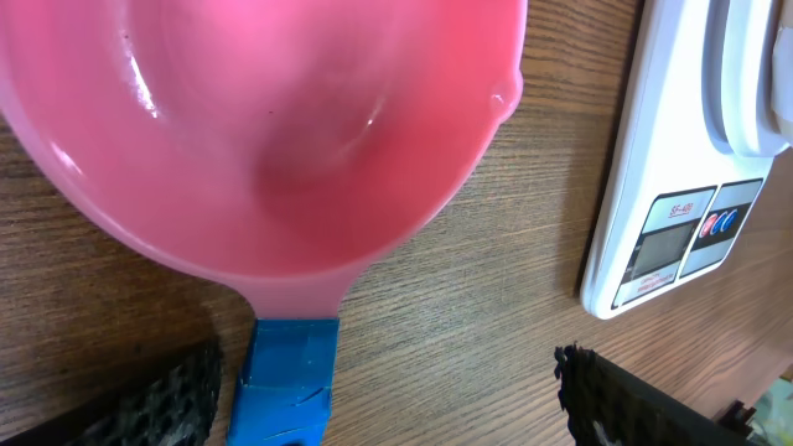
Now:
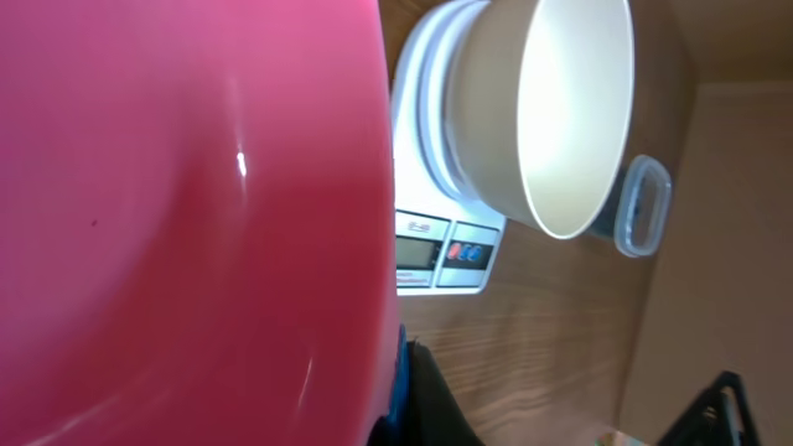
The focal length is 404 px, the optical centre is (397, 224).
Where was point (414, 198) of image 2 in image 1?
[687, 175]
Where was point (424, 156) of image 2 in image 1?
[706, 99]
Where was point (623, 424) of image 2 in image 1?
out of view
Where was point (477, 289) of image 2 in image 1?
[719, 262]
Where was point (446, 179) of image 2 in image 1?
[748, 133]
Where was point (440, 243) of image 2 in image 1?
[697, 222]
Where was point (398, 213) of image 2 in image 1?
[663, 200]
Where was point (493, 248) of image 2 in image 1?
[750, 205]
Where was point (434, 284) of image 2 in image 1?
[678, 275]
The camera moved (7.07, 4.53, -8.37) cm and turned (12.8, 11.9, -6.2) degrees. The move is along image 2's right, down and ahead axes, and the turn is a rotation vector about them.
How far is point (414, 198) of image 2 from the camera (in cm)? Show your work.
Same point in image 1: (687, 175)
Lens distortion: small
Without the rotation = (687, 175) rotated by (-12.8, -11.9, 6.2) degrees = (575, 290)
Disparity in x = 575 − 414 = 161 px
Pixels from centre = 575 − 397 = 178 px
Depth = (focal length × move right − pixels from centre × move ahead) ÷ disparity = (404 × 7.07 − 178 × (-8.37)) ÷ 161 = (2856.28 − (-1489.86)) ÷ 161 = 4346.14 ÷ 161 = 27.0 cm
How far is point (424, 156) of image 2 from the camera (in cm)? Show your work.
Same point in image 1: (706, 99)
Lens distortion: small
Without the rotation = (706, 99) rotated by (-12.8, -11.9, 6.2) degrees = (588, 227)
Disparity in x = 588 − 424 = 164 px
Pixels from centre = 588 − 397 = 191 px
Depth = (focal length × move right − pixels from centre × move ahead) ÷ disparity = (404 × 7.07 − 191 × (-8.37)) ÷ 164 = (2856.28 − (-1598.67)) ÷ 164 = 4454.95 ÷ 164 = 27.2 cm
